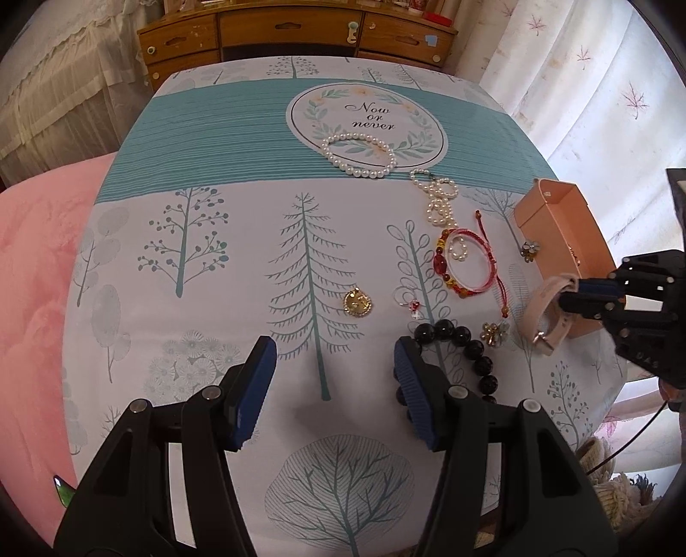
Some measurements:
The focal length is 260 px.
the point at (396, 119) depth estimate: 29.4 centimeters
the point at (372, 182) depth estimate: 23.6 centimeters
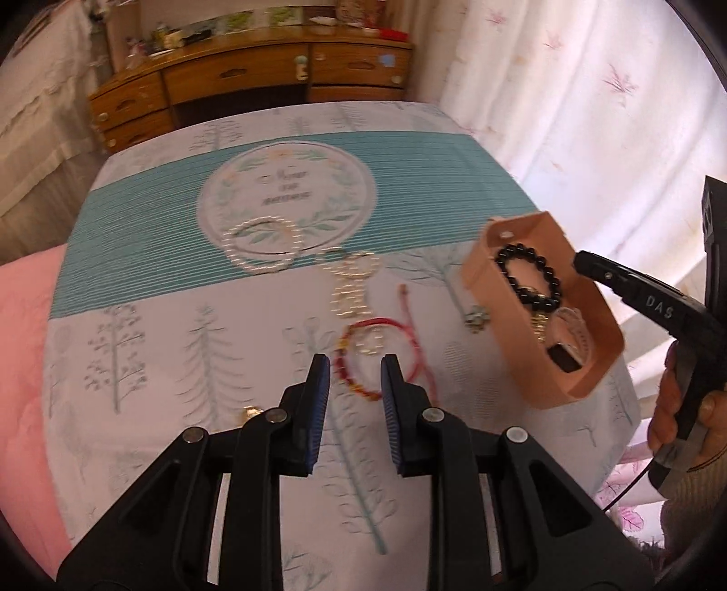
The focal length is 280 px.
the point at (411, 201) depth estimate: 30.3 centimeters
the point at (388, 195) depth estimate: 30.4 centimeters
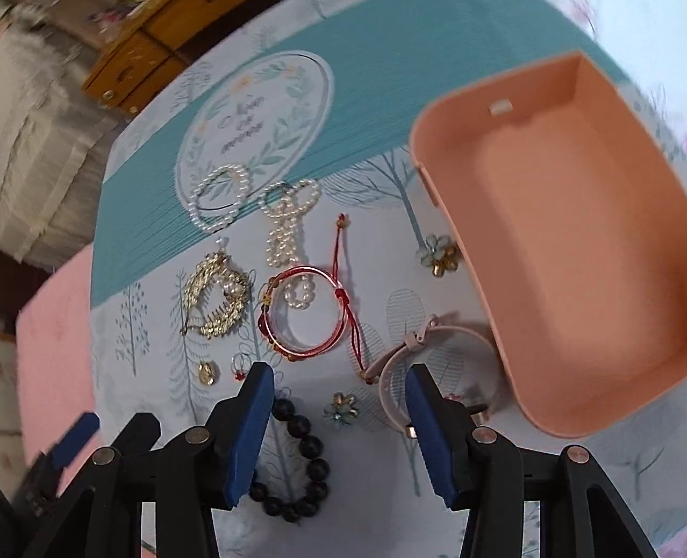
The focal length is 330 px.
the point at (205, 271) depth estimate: 26.6 centimeters
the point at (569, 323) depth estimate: 14.7 centimeters
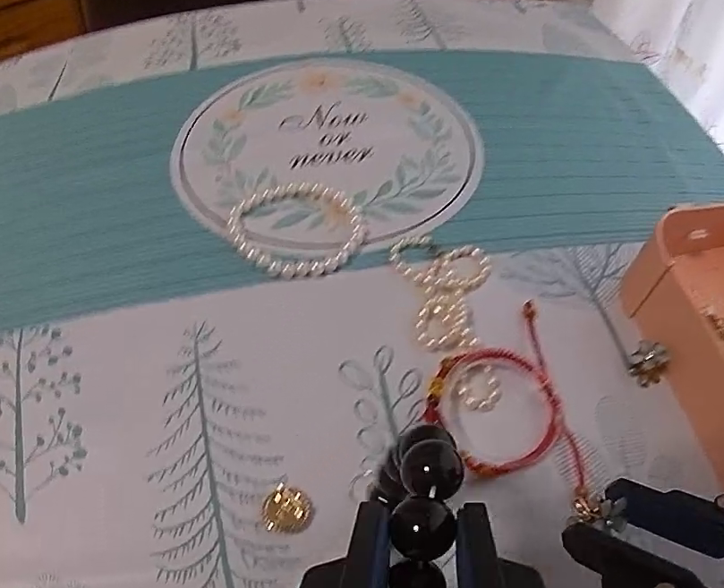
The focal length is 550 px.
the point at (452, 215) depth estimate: 32.2 centimeters
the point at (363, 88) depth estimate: 39.9 centimeters
